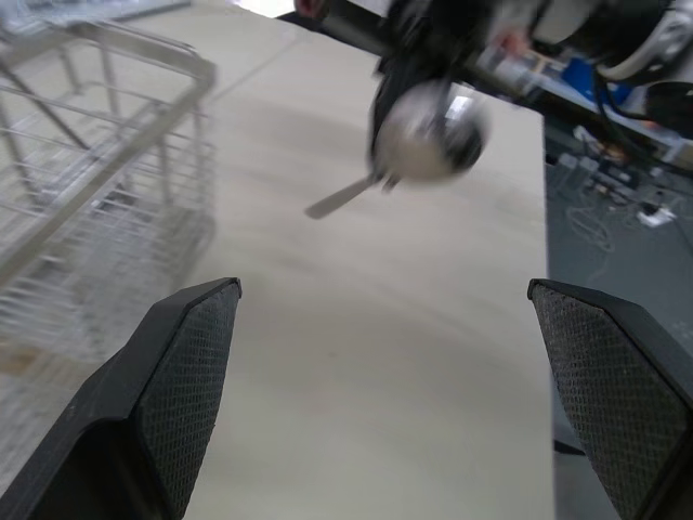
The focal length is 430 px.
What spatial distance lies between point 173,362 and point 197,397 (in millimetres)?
12

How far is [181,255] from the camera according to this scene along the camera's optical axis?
30.4 centimetres

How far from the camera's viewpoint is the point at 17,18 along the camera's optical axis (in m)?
0.43

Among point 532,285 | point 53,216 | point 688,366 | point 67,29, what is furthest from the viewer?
point 67,29

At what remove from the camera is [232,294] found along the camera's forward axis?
0.326 ft

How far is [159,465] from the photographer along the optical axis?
62mm

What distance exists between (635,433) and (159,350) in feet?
0.25

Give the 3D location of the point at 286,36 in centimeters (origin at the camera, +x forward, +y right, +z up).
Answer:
(68.6, -9.7, 36.4)

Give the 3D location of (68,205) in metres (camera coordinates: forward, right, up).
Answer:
(0.160, -0.105, 0.021)

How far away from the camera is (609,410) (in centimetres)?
7.2

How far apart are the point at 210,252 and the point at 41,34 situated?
0.17 metres

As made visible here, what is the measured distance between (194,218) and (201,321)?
244 mm

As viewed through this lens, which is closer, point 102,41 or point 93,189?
point 93,189

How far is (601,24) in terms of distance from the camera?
0.28m

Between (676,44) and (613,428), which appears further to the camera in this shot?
(676,44)

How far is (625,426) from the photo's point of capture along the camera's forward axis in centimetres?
6.8

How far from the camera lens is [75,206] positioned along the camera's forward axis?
164 mm

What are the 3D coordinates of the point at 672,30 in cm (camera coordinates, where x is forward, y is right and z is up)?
(28.0, 21.6, 15.3)

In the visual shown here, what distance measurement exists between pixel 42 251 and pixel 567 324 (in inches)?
6.75

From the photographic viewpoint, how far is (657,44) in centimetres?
28.5

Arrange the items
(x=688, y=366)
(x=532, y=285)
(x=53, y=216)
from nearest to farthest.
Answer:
(x=688, y=366) → (x=532, y=285) → (x=53, y=216)

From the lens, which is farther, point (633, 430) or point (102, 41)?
point (102, 41)
